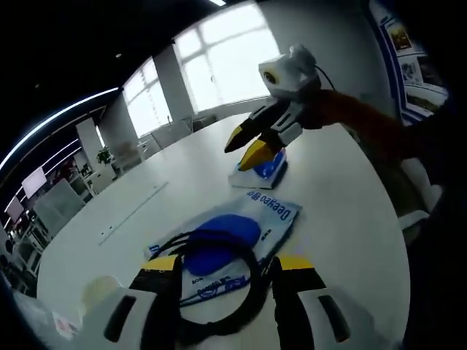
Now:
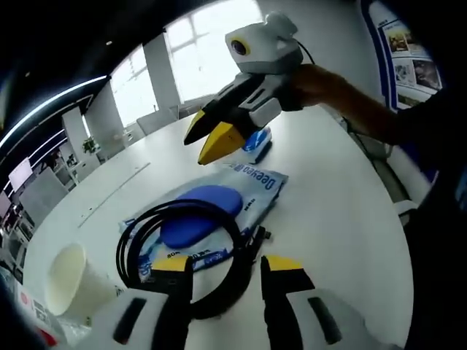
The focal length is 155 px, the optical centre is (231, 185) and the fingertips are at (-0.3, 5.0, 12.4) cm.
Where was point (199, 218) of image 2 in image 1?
[219, 249]
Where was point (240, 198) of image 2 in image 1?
[257, 228]
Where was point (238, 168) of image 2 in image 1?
[256, 197]
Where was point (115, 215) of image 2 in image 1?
[137, 237]
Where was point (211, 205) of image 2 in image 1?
[231, 235]
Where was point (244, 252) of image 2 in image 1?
[259, 279]
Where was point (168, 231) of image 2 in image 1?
[191, 259]
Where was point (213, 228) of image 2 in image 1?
[232, 258]
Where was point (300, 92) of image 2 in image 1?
[319, 115]
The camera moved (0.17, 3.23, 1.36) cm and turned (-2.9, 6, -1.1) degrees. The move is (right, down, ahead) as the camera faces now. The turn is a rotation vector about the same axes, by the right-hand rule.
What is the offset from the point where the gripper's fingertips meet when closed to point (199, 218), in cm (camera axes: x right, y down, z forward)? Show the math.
In image 1: (219, 249)
Lens distortion: too large to triangulate
Estimated depth: about 17.4 cm
Right of the camera = (x - centre x) * depth / focal length = (199 - 231) * 17.4 / 155 = -3.6 cm
Down from the camera = (y - centre y) * depth / focal length = (218 - 185) * 17.4 / 155 = 3.7 cm
From the fingertips = (right, down, depth) - fingertips = (-3.6, 3.7, 17.4) - (-0.3, 5.0, 12.4) = (-3.3, -1.3, 5.0) cm
Between the fingers? no
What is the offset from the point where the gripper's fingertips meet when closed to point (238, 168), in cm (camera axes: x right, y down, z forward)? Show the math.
In image 1: (256, 197)
Lens distortion: small
Without the rotation = (256, 197) rotated by (2.9, -6, 1.1) degrees = (239, 189)
Parallax in y = 189 - 168 = 21 px
Pixels from centre = 189 - 185 = 4 px
Depth = (focal length * move down - pixels from centre * move ahead) / parallax = (155 * 3.23 - 4 * 1.36) / 21 = (500.65 - 5.44) / 21 = 495.21 / 21 = 23.6 cm
Right of the camera = (x - centre x) * depth / focal length = (238 - 231) * 23.6 / 155 = 1.1 cm
Down from the camera = (y - centre y) * depth / focal length = (168 - 185) * 23.6 / 155 = -2.6 cm
From the fingertips = (right, down, depth) - fingertips = (1.1, -2.6, 23.6) - (-0.3, 5.0, 12.4) = (1.4, -7.6, 11.2) cm
Between the fingers? no
